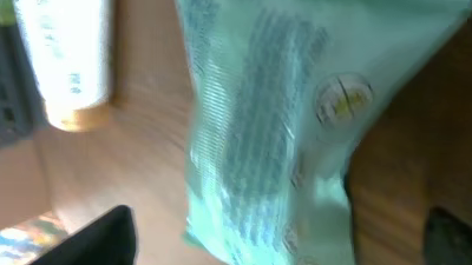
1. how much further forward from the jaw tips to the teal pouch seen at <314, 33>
1.1 centimeters.
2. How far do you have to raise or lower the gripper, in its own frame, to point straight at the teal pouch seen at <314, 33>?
4.6 centimeters up.
